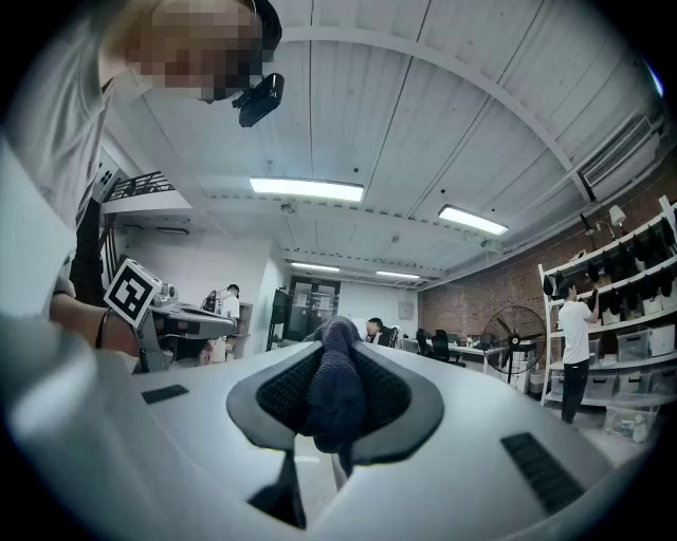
Along the camera's viewing axis, the surface at <406, 213> is 237cm out.
Measured point to point, the surface at <203, 204> and the surface at <406, 213> are 353cm apart.
How much farther the surface at <203, 264> is than the surface at <203, 204> from the camera: 85cm.
